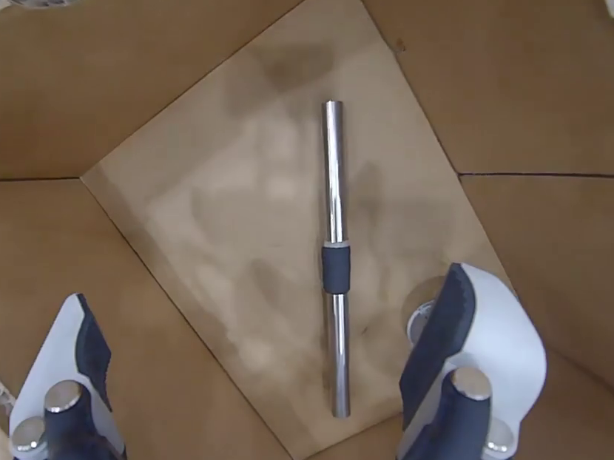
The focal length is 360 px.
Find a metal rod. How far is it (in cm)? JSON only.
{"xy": [334, 174], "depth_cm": 23.2}
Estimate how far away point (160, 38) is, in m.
0.15
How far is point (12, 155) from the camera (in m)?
0.16
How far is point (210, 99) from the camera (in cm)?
23.6
